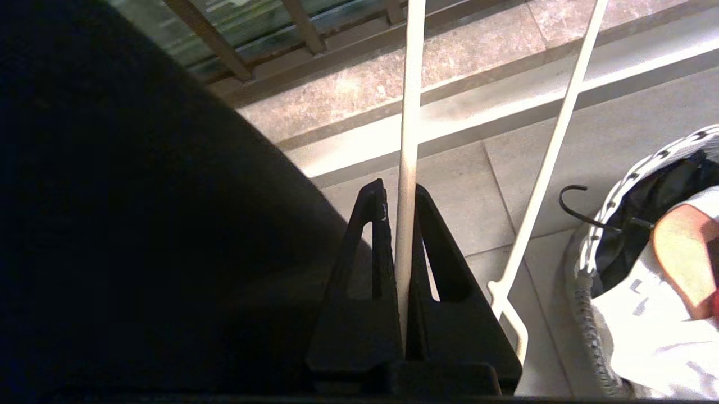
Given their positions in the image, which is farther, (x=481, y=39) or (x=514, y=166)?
(x=514, y=166)

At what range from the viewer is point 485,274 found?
28.73 inches

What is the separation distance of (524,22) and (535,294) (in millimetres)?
475

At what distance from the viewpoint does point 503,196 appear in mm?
749

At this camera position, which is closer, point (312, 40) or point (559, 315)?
point (312, 40)

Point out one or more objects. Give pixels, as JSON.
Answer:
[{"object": "hanger", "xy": [409, 112]}]

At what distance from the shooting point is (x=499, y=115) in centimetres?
71.8

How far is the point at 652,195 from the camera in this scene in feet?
1.418

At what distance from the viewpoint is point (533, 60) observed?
54.7cm

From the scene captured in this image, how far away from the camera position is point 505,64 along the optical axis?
544 mm

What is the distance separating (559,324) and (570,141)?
36.1 cm

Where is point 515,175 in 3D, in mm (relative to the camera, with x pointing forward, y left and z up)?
(751, -319, 66)

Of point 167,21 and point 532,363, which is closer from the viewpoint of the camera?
point 167,21

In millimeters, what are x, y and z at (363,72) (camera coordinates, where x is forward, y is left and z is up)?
(595, -6, 219)

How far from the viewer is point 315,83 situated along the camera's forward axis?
2.013 ft

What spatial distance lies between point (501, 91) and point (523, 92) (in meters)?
0.056

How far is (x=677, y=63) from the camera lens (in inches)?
26.10

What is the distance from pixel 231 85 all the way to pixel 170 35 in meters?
0.106
